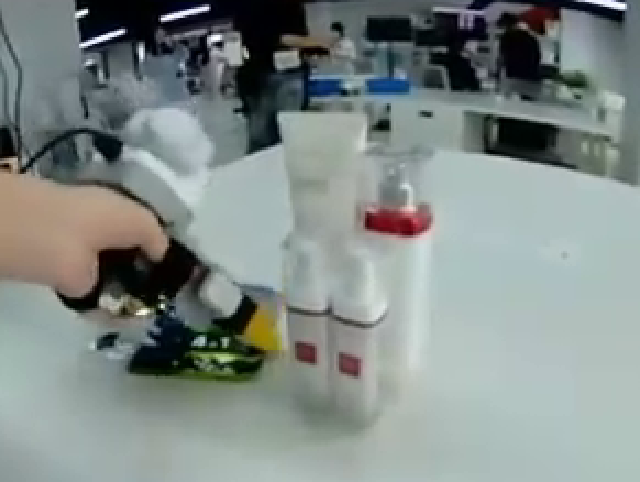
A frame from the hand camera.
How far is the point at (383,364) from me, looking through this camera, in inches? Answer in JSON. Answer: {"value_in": 11.7}
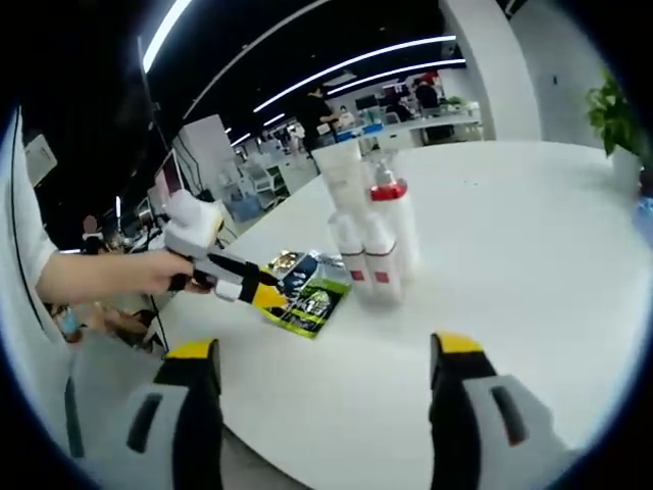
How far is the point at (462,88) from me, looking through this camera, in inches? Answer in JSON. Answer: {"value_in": 125.2}
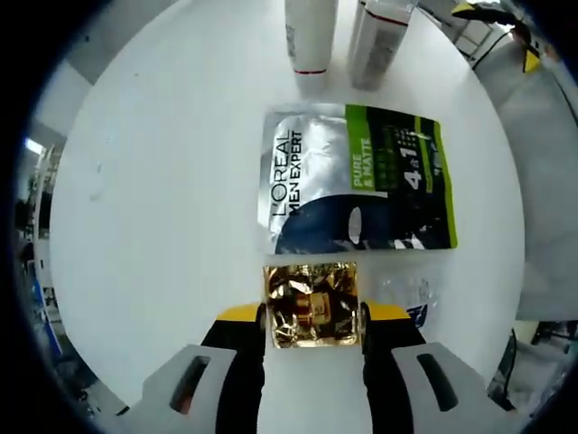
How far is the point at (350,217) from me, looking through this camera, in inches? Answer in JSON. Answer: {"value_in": 5.0}
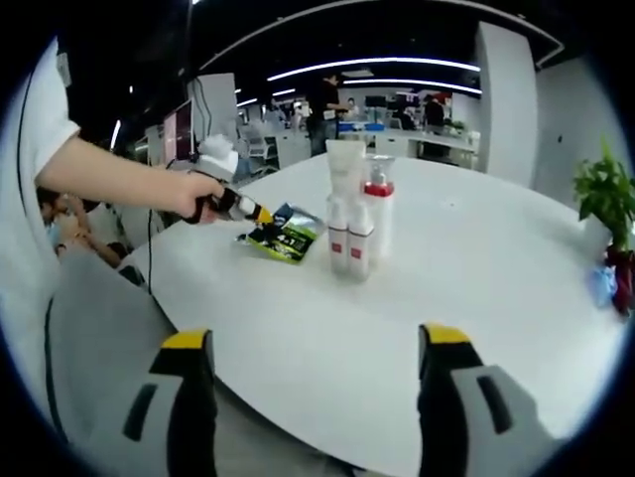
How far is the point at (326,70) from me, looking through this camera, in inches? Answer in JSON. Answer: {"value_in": 148.1}
